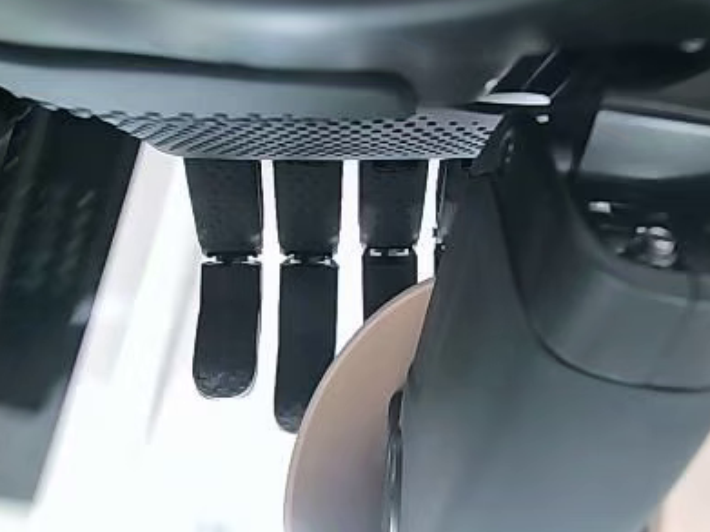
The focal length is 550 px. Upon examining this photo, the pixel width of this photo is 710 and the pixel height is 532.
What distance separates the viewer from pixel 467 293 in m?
0.065

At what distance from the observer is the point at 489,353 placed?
0.063m

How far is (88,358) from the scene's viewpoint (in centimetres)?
57.3

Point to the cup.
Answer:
(335, 531)

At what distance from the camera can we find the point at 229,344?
0.482 ft

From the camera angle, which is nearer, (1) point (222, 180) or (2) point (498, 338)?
(2) point (498, 338)

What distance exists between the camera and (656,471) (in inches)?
2.58

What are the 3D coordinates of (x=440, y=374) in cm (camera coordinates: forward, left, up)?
(7.4, -1.2, -1.5)

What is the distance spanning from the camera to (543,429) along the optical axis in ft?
0.207

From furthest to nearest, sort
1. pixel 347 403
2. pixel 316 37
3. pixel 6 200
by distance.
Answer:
1. pixel 6 200
2. pixel 347 403
3. pixel 316 37

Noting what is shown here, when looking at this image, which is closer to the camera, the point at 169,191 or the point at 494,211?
the point at 494,211

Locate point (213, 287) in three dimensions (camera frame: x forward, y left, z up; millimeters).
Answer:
(150, 38, -6)

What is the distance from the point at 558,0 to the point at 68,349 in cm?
64.5

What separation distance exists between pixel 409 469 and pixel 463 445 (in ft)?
0.070

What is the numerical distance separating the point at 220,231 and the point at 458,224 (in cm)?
9.3

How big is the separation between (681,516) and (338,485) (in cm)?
6.1

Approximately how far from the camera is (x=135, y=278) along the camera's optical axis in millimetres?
583

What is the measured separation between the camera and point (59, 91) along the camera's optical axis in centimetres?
6.3
